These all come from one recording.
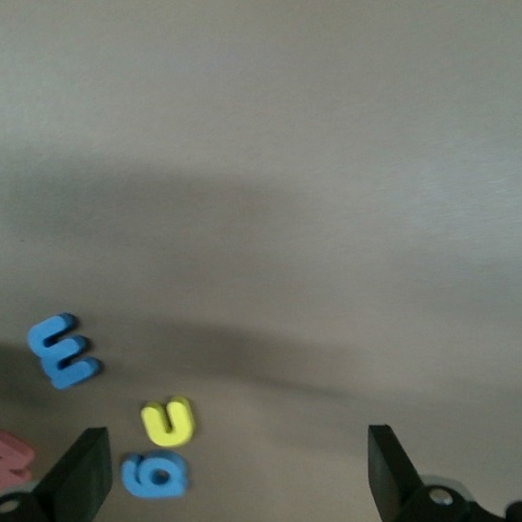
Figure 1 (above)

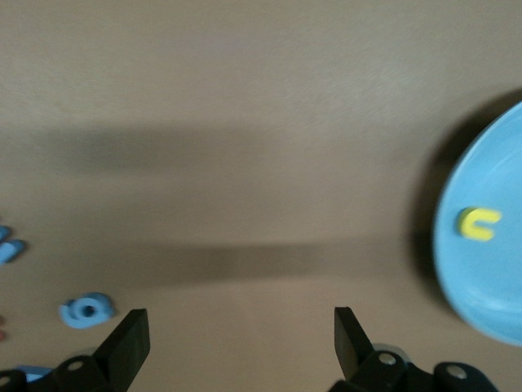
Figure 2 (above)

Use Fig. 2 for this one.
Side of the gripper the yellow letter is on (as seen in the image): right
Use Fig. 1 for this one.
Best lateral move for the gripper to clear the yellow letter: right.
